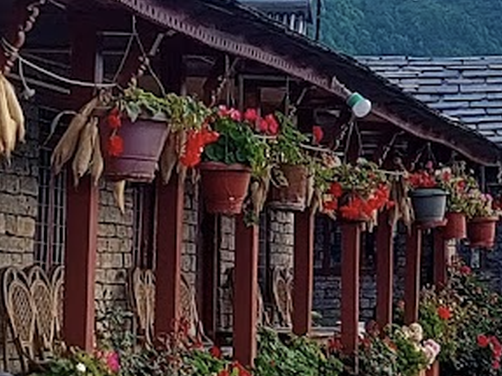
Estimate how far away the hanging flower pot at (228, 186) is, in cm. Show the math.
Edge pixels: (225, 164), (226, 217)
Physical span ≈ 27.9 cm
Apparent span = √((226 − 225)² + (217 − 164)²) = 53 px
Focal length ≈ 1970 px
Distance from the camera = focal length × physical span ÷ apparent span = 1970 × 27.9 ÷ 53 = 1037.0 cm
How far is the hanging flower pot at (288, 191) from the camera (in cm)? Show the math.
Edge pixels: (291, 164), (291, 211)
Physical span ≈ 28.1 cm
Apparent span = 211 − 164 = 47 px
Distance from the camera = focal length × physical span ÷ apparent span = 1970 × 28.1 ÷ 47 = 1177.8 cm
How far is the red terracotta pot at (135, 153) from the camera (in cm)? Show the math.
Edge pixels: (136, 118), (136, 183)
Physical span ≈ 27.2 cm
Apparent span = 183 − 118 = 65 px
Distance from the camera = focal length × physical span ÷ apparent span = 1970 × 27.2 ÷ 65 = 824.4 cm
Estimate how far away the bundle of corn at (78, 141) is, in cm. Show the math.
Edge pixels: (97, 99), (92, 182)
Physical span ≈ 33.6 cm
Apparent span = √((97 − 92)² + (182 − 99)²) = 83 px
Distance from the camera = focal length × physical span ÷ apparent span = 1970 × 33.6 ÷ 83 = 797.5 cm
